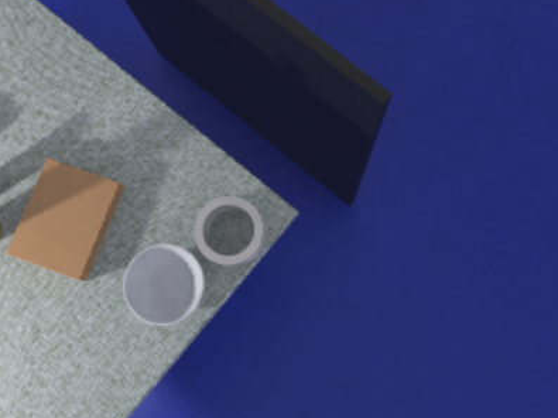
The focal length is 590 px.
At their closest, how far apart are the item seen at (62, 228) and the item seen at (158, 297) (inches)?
2.7 in
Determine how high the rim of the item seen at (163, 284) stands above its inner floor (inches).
1.5 in
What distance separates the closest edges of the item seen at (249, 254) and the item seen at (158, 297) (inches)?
0.5 in
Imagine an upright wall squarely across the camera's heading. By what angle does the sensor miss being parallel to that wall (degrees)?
80 deg
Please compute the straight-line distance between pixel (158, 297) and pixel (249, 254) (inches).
6.2 in
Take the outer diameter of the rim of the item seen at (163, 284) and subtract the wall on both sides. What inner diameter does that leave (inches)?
4.4 in
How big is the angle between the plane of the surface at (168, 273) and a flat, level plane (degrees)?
1 deg
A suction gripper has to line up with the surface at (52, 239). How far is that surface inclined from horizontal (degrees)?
0 deg
